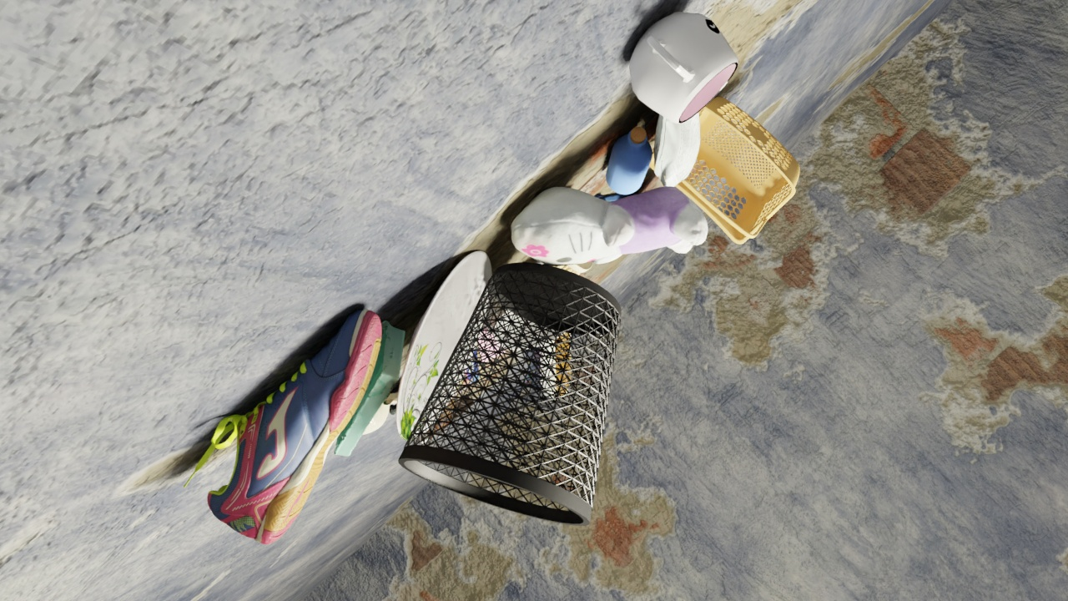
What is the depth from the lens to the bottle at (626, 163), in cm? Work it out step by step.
Edges: (640, 122), (620, 195)
Real size across the line of sight ≈ 9.1 cm
Size in the image = √((640 - 620)² + (195 - 122)²) = 76 px
Focal length ≈ 770 px
Depth = focal length × real size / size in the image = 770 × 9.1 / 76 = 92.2 cm
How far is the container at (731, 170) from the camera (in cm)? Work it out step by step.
Edges: (694, 118), (783, 206)
Real size across the line of sight ≈ 17.6 cm
Size in the image = √((783 - 694)² + (206 - 118)²) = 125 px
Depth = focal length × real size / size in the image = 770 × 17.6 / 125 = 108.4 cm
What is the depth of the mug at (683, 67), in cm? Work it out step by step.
Edges: (717, 26), (641, 102)
Real size across the line of sight ≈ 9.4 cm
Size in the image = √((717 - 641)² + (102 - 26)²) = 107 px
Depth = focal length × real size / size in the image = 770 × 9.4 / 107 = 67.6 cm
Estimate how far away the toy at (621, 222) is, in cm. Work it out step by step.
Edges: (510, 226), (708, 226)
Real size across the line of sight ≈ 21.9 cm
Size in the image = 708 - 510 = 198 px
Depth = focal length × real size / size in the image = 770 × 21.9 / 198 = 85.2 cm
